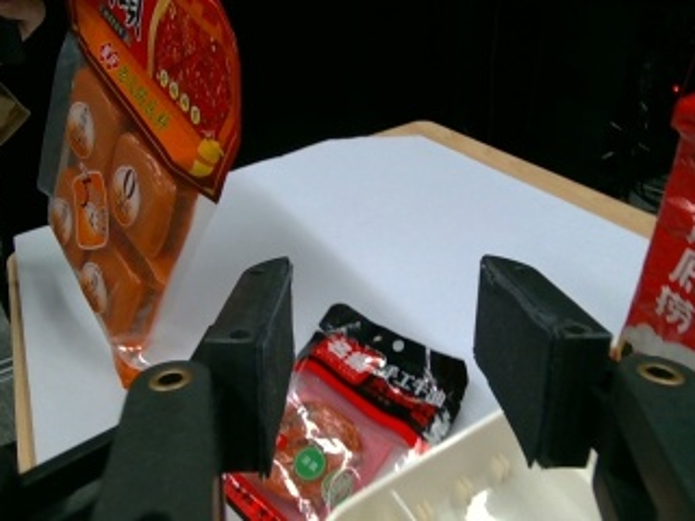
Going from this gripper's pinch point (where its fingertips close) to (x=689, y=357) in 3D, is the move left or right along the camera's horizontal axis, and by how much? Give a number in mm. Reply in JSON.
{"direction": "right", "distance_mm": 146}

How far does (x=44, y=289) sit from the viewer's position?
42.0 cm

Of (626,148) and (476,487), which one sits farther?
(626,148)

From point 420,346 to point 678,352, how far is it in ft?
0.48

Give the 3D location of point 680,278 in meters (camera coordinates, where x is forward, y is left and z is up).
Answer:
(0.212, -0.151, -0.008)

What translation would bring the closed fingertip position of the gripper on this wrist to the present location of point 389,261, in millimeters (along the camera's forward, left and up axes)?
(316, -30, 5)

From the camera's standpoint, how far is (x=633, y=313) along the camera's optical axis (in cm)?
24.2

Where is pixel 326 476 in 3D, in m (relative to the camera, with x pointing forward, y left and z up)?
(0.248, 0.011, -0.114)

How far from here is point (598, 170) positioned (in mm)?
1599

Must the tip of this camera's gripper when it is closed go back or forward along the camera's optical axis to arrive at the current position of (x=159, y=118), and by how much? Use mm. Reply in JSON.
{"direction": "forward", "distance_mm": 133}

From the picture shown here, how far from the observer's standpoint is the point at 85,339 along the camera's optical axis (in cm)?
36.7

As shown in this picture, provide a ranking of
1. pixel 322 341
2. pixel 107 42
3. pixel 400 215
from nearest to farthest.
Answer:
pixel 107 42, pixel 322 341, pixel 400 215

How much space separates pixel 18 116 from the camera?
375mm

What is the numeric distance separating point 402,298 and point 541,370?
0.32 m

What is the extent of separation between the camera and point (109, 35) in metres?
0.27

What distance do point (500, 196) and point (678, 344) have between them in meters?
0.31

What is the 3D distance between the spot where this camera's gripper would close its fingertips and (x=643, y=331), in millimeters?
190

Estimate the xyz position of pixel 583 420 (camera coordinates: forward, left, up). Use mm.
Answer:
(72, -36, -24)

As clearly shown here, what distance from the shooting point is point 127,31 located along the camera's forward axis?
0.853 feet

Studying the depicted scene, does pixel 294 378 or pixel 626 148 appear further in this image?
pixel 626 148

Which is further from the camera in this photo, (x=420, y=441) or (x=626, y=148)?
(x=626, y=148)

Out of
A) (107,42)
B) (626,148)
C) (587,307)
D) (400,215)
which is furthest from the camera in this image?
(626,148)

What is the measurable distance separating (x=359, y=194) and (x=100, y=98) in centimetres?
29.5

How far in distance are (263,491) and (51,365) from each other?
206 mm

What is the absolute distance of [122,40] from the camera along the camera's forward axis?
0.26 metres

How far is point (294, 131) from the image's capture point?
4.885 ft

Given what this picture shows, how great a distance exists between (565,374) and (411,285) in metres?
0.33
